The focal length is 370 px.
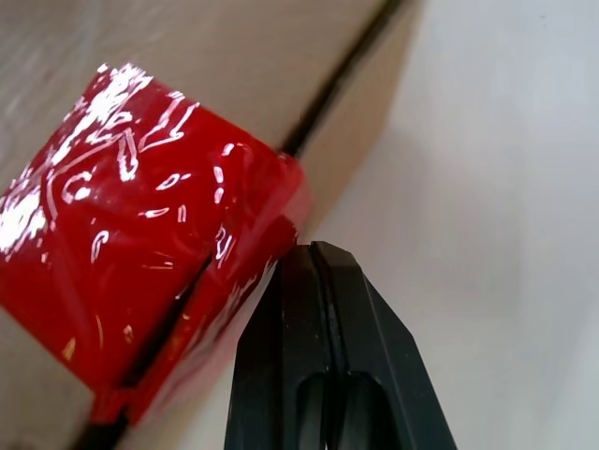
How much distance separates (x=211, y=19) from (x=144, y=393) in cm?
7.1

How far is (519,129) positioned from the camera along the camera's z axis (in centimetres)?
12.7

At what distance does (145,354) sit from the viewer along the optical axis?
0.060m

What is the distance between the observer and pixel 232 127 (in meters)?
0.064

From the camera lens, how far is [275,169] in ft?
0.210

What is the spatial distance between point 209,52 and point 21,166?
44 millimetres

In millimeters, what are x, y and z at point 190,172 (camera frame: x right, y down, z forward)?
(-17, -9, 62)

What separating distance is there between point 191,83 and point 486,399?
11.4 centimetres

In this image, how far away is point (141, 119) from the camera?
65mm

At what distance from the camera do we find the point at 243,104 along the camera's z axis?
0.229 feet

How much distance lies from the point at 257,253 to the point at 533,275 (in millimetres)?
96

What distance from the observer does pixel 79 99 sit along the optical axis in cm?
6.8

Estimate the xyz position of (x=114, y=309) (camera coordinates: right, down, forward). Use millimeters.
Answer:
(-28, 13, 58)

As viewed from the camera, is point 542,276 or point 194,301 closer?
point 194,301

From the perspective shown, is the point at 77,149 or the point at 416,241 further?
the point at 416,241

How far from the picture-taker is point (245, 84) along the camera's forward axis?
7.1 centimetres

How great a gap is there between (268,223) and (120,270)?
0.026 metres

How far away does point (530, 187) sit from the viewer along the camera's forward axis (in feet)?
0.402

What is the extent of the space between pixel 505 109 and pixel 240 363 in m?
0.125

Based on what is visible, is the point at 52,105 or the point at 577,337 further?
the point at 577,337

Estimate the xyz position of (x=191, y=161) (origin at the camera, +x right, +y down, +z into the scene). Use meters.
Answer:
(-0.017, -0.011, 0.062)
